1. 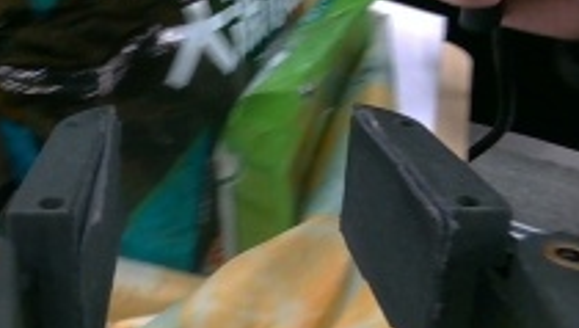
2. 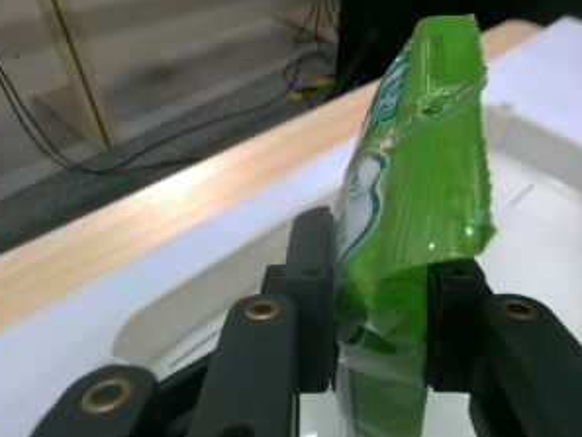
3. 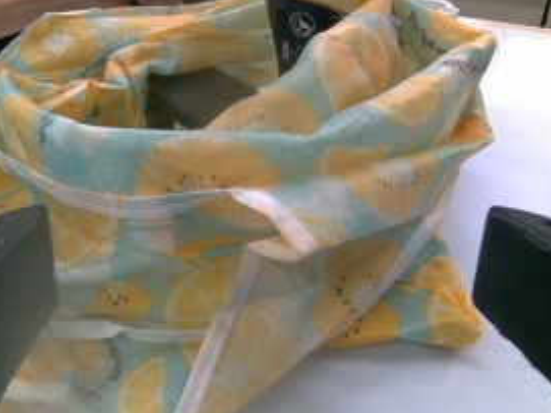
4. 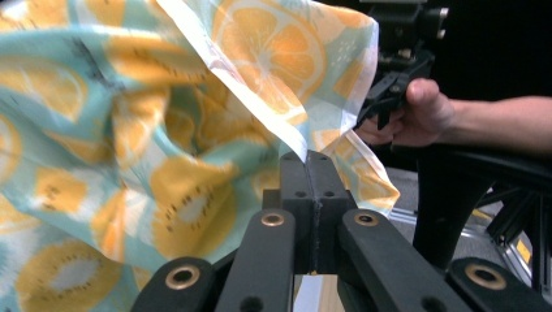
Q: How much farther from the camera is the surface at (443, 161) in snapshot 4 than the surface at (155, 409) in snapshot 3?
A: 221 millimetres
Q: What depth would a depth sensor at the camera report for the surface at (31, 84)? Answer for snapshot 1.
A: Approx. 158 millimetres
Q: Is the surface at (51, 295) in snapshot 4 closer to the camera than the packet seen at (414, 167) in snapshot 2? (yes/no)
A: No
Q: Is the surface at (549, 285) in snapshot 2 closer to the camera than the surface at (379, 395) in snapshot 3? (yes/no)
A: No
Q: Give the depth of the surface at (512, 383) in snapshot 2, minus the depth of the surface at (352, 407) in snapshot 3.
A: -121 millimetres
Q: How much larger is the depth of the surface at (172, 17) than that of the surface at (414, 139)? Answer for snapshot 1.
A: Approx. 54 millimetres
